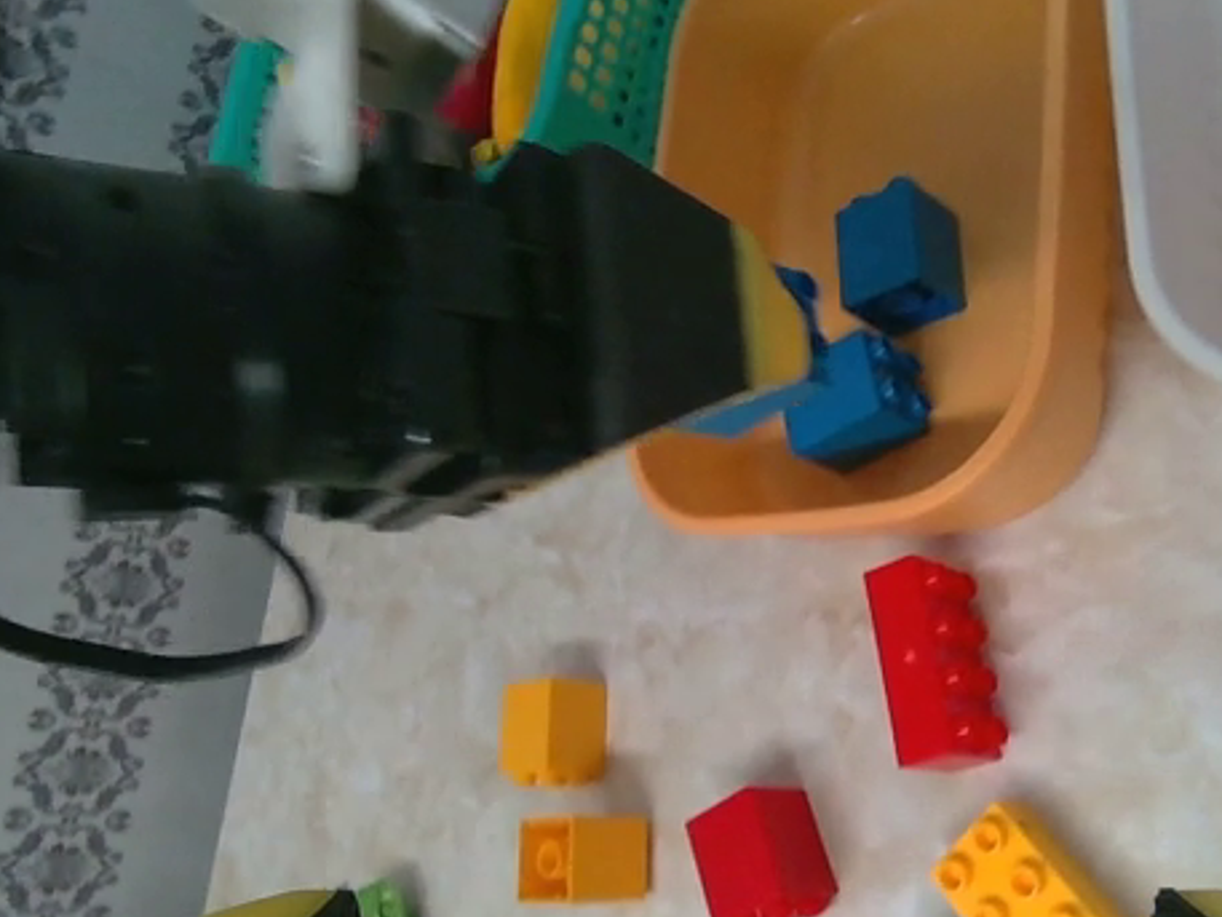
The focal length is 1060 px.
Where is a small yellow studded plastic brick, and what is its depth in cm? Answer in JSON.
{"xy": [573, 856], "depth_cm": 38.5}
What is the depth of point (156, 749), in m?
0.686
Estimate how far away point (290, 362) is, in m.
0.179
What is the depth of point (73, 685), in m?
0.652
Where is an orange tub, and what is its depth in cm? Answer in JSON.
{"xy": [870, 38], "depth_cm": 42.1}
